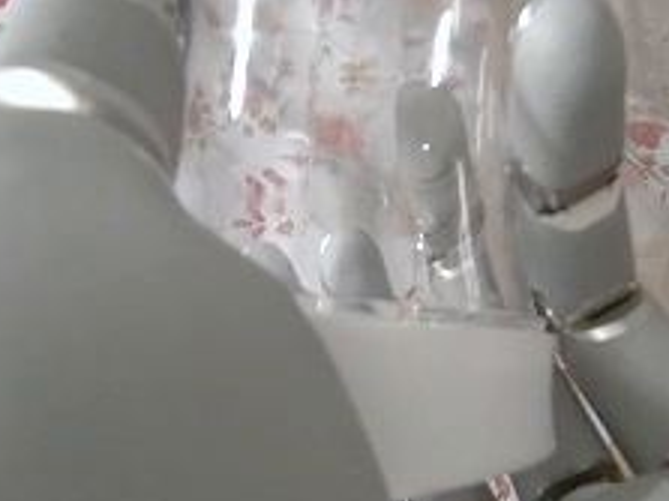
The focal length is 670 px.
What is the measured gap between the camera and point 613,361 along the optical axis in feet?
0.342

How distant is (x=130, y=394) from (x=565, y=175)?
0.239ft

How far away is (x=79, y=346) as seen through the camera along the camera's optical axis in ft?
0.153

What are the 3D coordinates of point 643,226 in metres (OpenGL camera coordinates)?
(0.331, 0.021, -0.706)

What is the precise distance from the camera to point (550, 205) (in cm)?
10.3

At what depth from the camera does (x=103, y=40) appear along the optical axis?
3.18 inches

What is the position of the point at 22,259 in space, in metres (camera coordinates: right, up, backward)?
(-0.022, -0.001, -0.049)

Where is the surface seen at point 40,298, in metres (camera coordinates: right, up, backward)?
(-0.020, -0.003, -0.047)

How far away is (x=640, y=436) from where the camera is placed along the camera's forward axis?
0.322 ft

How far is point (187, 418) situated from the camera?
4.9 cm

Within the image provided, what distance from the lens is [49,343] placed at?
4.6 centimetres

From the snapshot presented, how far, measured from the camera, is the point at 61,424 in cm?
4.4

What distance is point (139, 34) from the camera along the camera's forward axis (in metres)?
0.086
